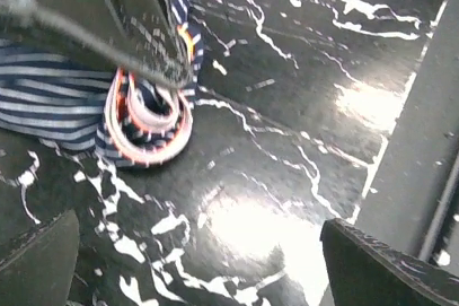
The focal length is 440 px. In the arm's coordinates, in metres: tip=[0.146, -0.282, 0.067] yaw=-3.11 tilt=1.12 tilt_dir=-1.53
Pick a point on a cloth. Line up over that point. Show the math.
Cloth: pixel (120, 117)
Going straight down, the gripper lands at: (204, 246)
Gap right in the picture ≈ -0.036 m
Gap up in the picture ≈ 0.050 m
Picture right, in the arm's axes = (cos(yaw), sin(yaw)) = (cos(-3.11), sin(-3.11)) = (-1.000, -0.032)
Picture up, in the arm's axes = (-sin(yaw), cos(yaw)) = (0.032, -1.000)
Move = gap right × picture right + gap up × picture up = -0.036 × (-1.000, -0.032) + 0.050 × (0.032, -1.000) = (0.038, -0.049) m
New position = tip + move = (0.146, -0.282) + (0.038, -0.049) = (0.184, -0.331) m
Distance to move = √(0.038² + (-0.049)²) = 0.062 m
Lined up before the move (within 0.02 m)? 0.062 ≥ 0.02, so no
